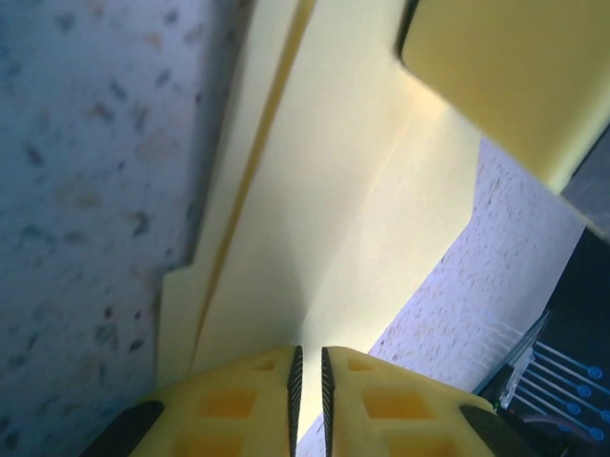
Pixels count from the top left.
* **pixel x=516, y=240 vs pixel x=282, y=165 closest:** Pixel x=282, y=165.
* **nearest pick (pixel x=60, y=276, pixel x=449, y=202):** Pixel x=60, y=276.
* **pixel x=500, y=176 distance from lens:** 6 inches.
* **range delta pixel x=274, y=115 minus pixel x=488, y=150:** -3 inches.
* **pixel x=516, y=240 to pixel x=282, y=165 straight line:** 8 inches.
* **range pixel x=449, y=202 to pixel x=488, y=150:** 1 inch.
